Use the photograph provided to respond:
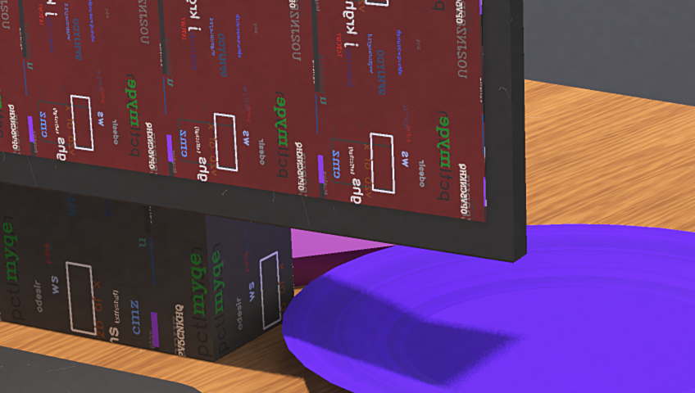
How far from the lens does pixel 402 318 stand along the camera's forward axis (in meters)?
0.907

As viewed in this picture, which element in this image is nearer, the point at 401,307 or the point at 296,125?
the point at 296,125

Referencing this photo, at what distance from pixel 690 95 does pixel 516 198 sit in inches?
128.89

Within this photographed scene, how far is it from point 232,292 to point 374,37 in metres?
0.268

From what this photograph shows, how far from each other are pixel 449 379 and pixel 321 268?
14.1 cm

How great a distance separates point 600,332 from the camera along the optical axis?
0.889m

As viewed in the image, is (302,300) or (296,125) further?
(302,300)

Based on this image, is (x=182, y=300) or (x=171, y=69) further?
(x=182, y=300)

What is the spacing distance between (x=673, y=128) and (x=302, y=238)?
0.272 meters

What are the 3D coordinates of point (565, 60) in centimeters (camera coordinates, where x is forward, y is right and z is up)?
(413.9, 41.7, 25.9)

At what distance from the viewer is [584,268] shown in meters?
0.953

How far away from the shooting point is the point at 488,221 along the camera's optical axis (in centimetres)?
63.8

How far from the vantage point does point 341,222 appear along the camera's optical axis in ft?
2.188

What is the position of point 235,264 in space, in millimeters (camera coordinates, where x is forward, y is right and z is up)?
(888, -46, -28)

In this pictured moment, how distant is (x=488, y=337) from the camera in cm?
88.8

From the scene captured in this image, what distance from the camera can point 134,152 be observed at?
703 mm

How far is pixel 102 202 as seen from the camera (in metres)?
0.892

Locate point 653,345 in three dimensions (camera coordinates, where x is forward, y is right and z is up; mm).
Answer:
(872, 123, -60)

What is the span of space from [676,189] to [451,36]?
483 millimetres

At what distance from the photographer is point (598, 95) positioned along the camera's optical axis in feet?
4.182

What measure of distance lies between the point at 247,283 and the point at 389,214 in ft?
0.815
